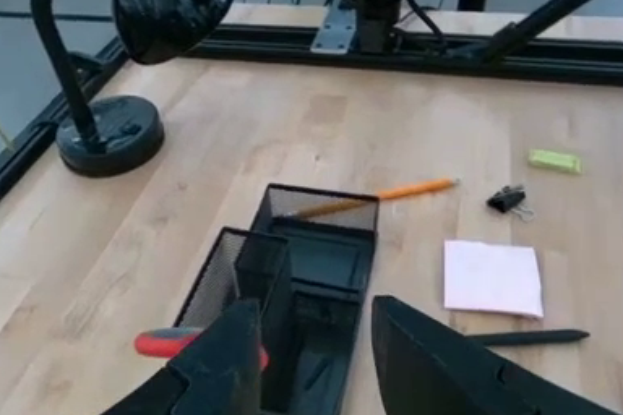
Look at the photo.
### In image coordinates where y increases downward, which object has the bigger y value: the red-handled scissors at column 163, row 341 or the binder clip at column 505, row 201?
The red-handled scissors.

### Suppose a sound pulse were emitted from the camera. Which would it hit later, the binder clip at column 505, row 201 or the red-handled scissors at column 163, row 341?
The binder clip.

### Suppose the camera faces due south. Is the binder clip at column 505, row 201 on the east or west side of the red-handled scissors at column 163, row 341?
West.

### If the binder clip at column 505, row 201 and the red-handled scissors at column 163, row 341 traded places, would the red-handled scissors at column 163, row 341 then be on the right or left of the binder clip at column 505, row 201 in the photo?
Right.

